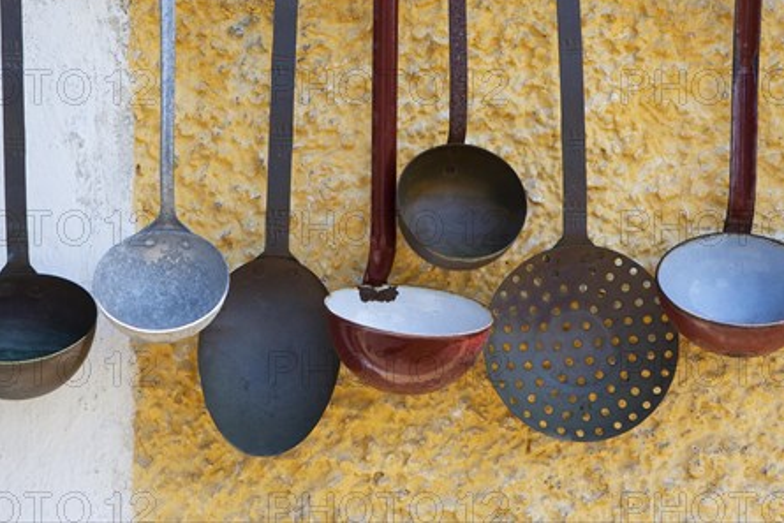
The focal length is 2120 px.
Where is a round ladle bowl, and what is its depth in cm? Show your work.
Pixel: (407, 337)
Edge pixels: (332, 333), (487, 340)
Span in the image = sqrt((487 - 332)^2 + (340 - 333)^2) = 155 px
Physical span ≈ 9.9 cm
Depth = focal length * physical span / span in the image = 2120 * 9.9 / 155 = 135.4 cm
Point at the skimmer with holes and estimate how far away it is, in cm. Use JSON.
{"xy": [580, 286], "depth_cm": 141.6}
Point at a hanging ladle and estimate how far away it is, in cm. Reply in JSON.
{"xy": [272, 289], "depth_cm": 141.3}
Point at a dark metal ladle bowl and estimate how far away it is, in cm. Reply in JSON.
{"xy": [18, 333], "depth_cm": 139.4}
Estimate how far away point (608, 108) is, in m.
1.453
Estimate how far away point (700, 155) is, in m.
1.454
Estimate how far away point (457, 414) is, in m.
1.435
